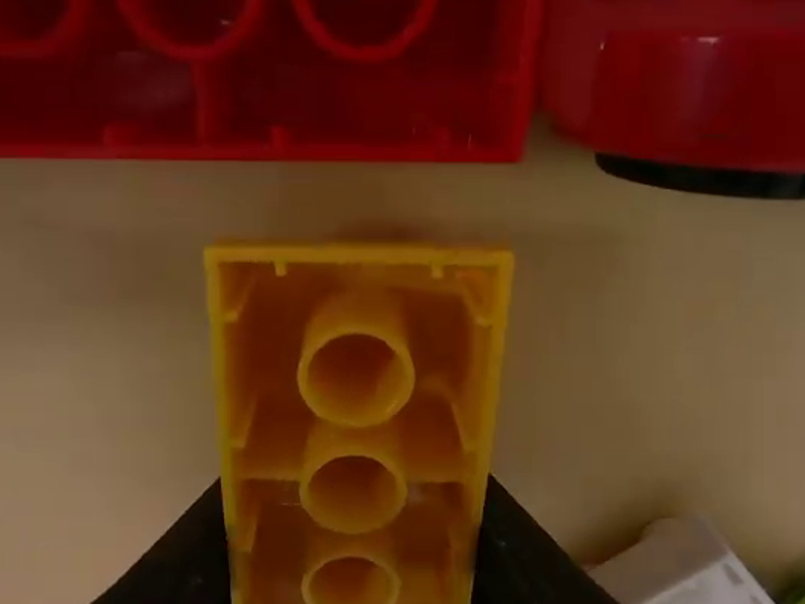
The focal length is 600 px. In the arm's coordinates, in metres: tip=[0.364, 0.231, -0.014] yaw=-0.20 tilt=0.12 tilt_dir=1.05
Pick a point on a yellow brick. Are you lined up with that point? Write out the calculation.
Yellow brick: pixel (442, 449)
Going straight down, the gripper lands at: (353, 502)
Gap right in the picture ~ 0.011 m
Gap up in the picture ~ 0.021 m
Picture right, in the arm's axes = (cos(yaw), sin(yaw)) = (cos(-0.20), sin(-0.20)) = (0.980, -0.199)
Picture up, in the arm's axes = (-sin(yaw), cos(yaw)) = (0.199, 0.980)
Move = gap right * picture right + gap up * picture up = 0.011 * (0.980, -0.199) + 0.021 * (0.199, 0.980) = (0.015, 0.018) m
Target = tip + move = (0.364, 0.231) + (0.015, 0.018) = (0.379, 0.249) m
Distance to move = sqrt(0.015**2 + 0.018**2) = 0.023 m
Lined up (within 0.02 m)? 0.023 >= 0.02, so no
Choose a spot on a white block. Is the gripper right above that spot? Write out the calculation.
White block: pixel (705, 595)
Going straight down, the gripper lands at: (353, 502)
Gap right in the picture ~ 0.058 m
Gap up in the picture ~ -0.016 m
Picture right, in the arm's axes = (cos(yaw), sin(yaw)) = (cos(-0.20), sin(-0.20)) = (0.980, -0.199)
Picture up, in the arm's axes = (-sin(yaw), cos(yaw)) = (0.199, 0.980)
Move = gap right * picture right + gap up * picture up = 0.058 * (0.980, -0.199) + (-0.016) * (0.199, 0.980) = (0.054, -0.027) m
Target = tip + move = (0.364, 0.231) + (0.054, -0.027) = (0.418, 0.204) m
Distance to move = sqrt(0.054**2 + (-0.027)**2) = 0.060 m
Lined up (within 0.02 m)? 0.060 >= 0.02, so no
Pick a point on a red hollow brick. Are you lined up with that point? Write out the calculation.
Red hollow brick: pixel (200, 84)
Going straight down, the gripper lands at: (353, 502)
Gap right in the picture ~ -0.014 m
Gap up in the picture ~ 0.064 m
Picture right, in the arm's axes = (cos(yaw), sin(yaw)) = (cos(-0.20), sin(-0.20)) = (0.980, -0.199)
Picture up, in the arm's axes = (-sin(yaw), cos(yaw)) = (0.199, 0.980)
Move = gap right * picture right + gap up * picture up = -0.014 * (0.980, -0.199) + 0.064 * (0.199, 0.980) = (-0.001, 0.066) m
Target = tip + move = (0.364, 0.231) + (-0.001, 0.066) = (0.363, 0.297) m
Distance to move = sqrt((-0.001)**2 + 0.066**2) = 0.066 m
Lined up (within 0.02 m)? 0.066 >= 0.02, so no
